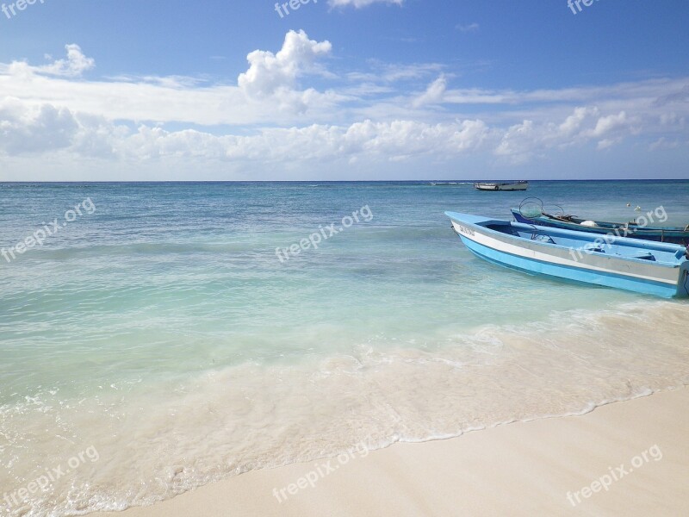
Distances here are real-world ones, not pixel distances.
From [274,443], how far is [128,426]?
179 centimetres

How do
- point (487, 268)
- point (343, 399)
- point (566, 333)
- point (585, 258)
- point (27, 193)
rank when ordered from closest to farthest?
point (343, 399)
point (566, 333)
point (585, 258)
point (487, 268)
point (27, 193)

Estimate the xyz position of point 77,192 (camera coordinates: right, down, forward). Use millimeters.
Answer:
(-42991, -10626, 69750)

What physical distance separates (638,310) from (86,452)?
10989 mm

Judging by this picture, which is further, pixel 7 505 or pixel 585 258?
pixel 585 258

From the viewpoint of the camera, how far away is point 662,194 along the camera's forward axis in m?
68.0

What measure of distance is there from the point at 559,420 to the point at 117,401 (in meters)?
5.53

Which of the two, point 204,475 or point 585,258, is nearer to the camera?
point 204,475

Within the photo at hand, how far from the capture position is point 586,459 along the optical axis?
436 centimetres

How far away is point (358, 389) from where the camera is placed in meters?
5.97

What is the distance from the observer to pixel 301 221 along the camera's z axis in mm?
30328

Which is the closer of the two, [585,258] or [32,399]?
[32,399]

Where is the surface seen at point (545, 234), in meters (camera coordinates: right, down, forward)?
(7.53, -0.89, 16.19)

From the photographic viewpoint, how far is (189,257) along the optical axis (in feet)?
51.9

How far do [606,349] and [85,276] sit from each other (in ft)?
43.0

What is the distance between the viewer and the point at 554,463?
430cm

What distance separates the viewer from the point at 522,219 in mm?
19266

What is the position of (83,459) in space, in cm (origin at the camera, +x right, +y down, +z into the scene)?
(-268, 207, 444)

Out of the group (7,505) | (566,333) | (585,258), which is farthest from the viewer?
(585,258)

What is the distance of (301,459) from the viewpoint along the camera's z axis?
14.6ft

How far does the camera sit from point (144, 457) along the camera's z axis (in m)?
4.46

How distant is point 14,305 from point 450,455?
10194 mm

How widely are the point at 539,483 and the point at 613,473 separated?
804 mm
